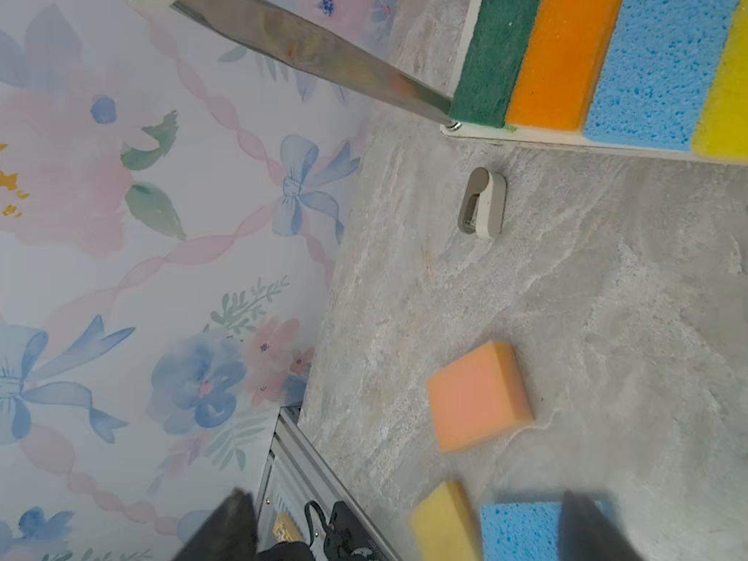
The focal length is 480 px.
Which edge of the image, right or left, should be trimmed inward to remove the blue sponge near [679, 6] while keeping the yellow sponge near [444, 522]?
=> right
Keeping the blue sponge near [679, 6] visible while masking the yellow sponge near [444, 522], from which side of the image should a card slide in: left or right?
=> left
